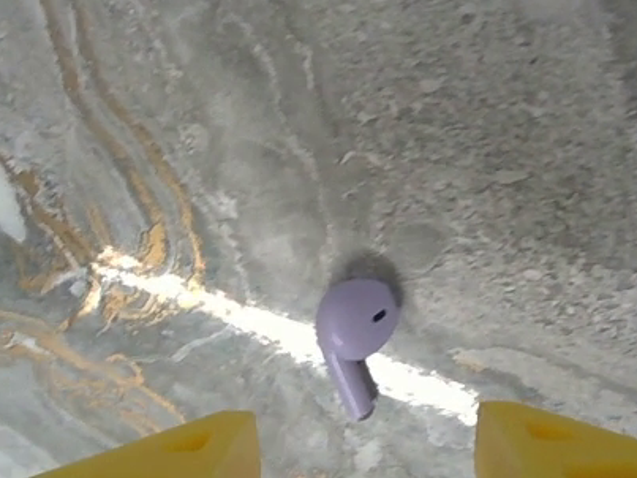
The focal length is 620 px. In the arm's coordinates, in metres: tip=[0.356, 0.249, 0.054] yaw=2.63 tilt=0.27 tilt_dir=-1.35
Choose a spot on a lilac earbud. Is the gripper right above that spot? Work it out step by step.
Lilac earbud: pixel (354, 330)
Going straight down, the gripper lands at: (396, 326)
Gap right in the picture ≈ -0.008 m
Gap up in the picture ≈ -0.001 m
Picture right, in the arm's axes = (cos(yaw), sin(yaw)) = (cos(2.63), sin(2.63)) = (-0.872, 0.490)
Picture up, in the arm's axes = (-sin(yaw), cos(yaw)) = (-0.490, -0.872)
Move = gap right × picture right + gap up × picture up = -0.008 × (-0.872, 0.490) + (-0.001) × (-0.490, -0.872) = (0.007, -0.003) m
Target = tip + move = (0.356, 0.249) + (0.007, -0.003) = (0.363, 0.246) m
Length of the move = √(0.007² + (-0.003)²) = 0.008 m
Lined up (within 0.02 m)? 0.008 < 0.02, so yes
